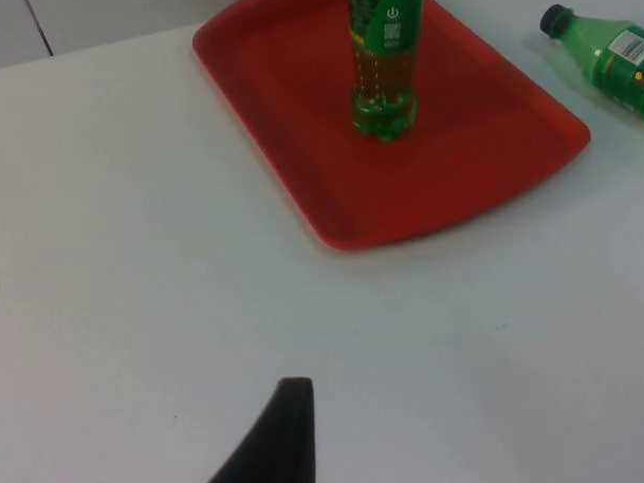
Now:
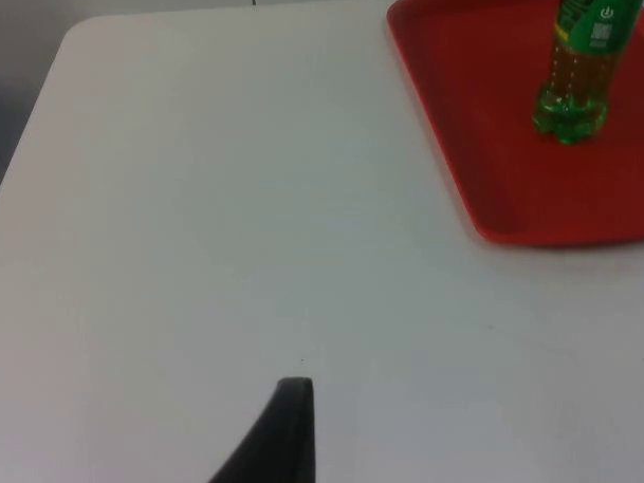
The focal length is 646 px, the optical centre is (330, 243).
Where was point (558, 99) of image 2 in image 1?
[371, 101]
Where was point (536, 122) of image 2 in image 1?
[357, 125]
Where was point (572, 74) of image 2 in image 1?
[377, 75]
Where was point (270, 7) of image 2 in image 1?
[68, 56]
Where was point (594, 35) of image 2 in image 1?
[387, 36]
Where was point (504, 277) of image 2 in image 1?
[358, 281]
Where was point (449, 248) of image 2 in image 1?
[301, 265]
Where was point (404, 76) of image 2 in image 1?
[223, 103]
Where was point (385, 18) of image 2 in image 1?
[192, 48]
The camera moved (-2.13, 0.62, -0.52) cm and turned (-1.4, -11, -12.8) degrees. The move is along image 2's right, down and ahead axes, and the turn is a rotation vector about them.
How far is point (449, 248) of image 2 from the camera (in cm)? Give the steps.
Match in image 1: (301, 265)
Lens distortion: small
Corrected for the turn = (301, 265) rotated by (1.4, 11, 12.8) degrees = (422, 256)
Parallax in x = 422 - 449 = -27 px
Pixels from centre = 422 - 330 = 92 px
Depth = (focal length * move right - pixels from centre * move ahead) / parallax = (646 * (-2.13) - 92 * (-0.52)) / (-27) = (-1375.98 - (-47.84)) / (-27) = -1328.14 / (-27) = 49.2 cm
